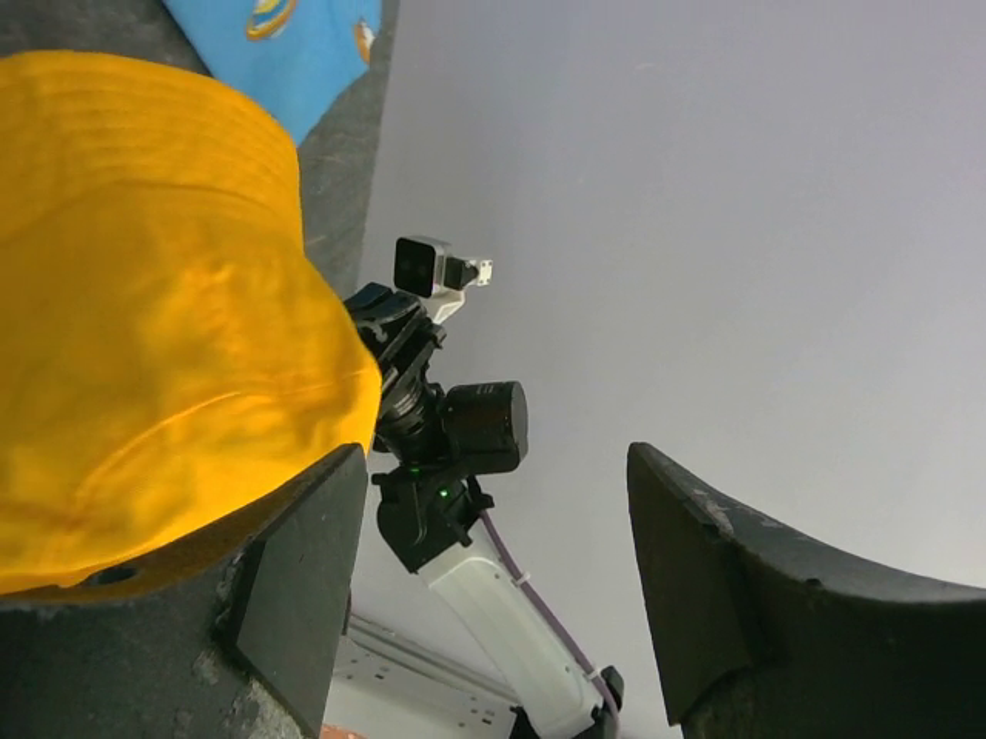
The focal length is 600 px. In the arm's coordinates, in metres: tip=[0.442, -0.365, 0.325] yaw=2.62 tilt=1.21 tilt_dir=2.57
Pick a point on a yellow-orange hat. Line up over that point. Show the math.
Yellow-orange hat: pixel (187, 365)
Spot straight below the gripper: (111, 323)
Offset right in the picture ≈ 0.001 m
Offset up in the picture ≈ -0.014 m
Picture right, in the arm's axes = (cos(yaw), sin(yaw)) = (cos(2.62), sin(2.62)) = (-0.867, 0.498)
Picture up, in the arm's axes = (-sin(yaw), cos(yaw)) = (-0.498, -0.867)
Move = offset right * picture right + offset up * picture up = 0.001 * (-0.867, 0.498) + (-0.014) * (-0.498, -0.867) = (0.006, 0.013) m
New position = tip + move = (0.442, -0.365) + (0.006, 0.013) = (0.448, -0.352) m
Length of the move = sqrt(0.006^2 + 0.013^2) = 0.014 m
Lined up to begin with (within 0.02 m)? 0.014 < 0.02, so yes
